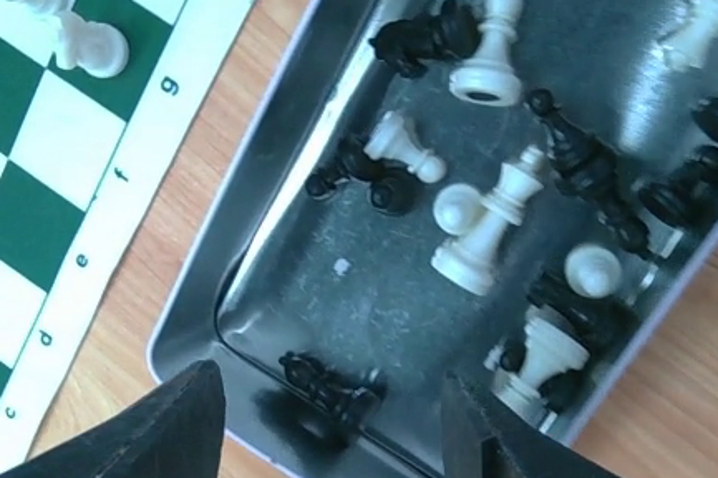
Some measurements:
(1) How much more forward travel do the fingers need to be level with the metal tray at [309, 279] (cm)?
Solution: About 7.9 cm.
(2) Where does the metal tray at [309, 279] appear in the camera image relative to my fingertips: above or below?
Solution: In the camera image, the metal tray at [309, 279] is above the fingertips.
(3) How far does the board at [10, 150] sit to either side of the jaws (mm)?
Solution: For the board at [10, 150]: 123 mm to the left.
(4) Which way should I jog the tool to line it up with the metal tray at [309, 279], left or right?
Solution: My answer: left.
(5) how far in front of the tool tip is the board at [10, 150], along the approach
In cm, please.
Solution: The board at [10, 150]: 12.8 cm.
